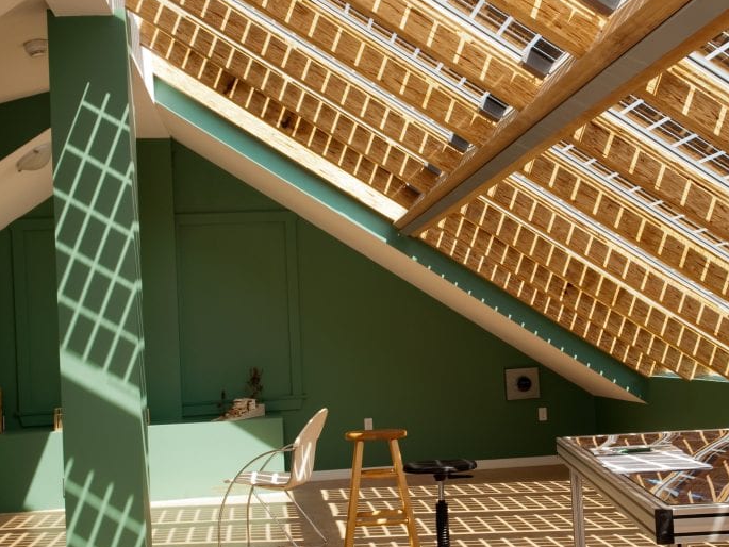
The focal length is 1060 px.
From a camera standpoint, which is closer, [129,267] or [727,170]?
[727,170]

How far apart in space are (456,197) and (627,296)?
1417 millimetres

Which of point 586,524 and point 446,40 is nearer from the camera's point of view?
point 446,40

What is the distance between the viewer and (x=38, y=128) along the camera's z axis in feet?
24.7

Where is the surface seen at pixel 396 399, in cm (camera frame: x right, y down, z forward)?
(30, 119, 994)

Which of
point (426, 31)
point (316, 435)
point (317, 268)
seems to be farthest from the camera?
point (317, 268)

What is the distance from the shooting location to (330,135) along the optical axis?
7.17m

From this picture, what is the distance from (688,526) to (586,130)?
2.33 metres

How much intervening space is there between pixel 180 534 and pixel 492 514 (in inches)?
84.5

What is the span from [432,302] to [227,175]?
2.27 m

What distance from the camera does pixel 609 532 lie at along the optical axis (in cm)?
644

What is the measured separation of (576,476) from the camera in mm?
4374

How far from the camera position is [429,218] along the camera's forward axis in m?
7.08

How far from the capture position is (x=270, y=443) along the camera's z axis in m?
8.98

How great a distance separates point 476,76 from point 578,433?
6.17 metres

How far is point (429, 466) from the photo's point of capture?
5.34 meters

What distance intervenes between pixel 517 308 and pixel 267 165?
229 cm

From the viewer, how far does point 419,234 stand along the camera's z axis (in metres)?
7.91

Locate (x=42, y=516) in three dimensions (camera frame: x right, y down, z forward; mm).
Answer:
(-2499, 1889, 8343)

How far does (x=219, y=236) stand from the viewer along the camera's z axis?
32.7ft

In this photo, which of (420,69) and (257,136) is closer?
(420,69)

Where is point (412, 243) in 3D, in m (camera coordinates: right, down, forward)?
(0.37, -0.24, 8.21)

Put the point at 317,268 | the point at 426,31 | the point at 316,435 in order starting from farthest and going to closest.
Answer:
the point at 317,268, the point at 316,435, the point at 426,31
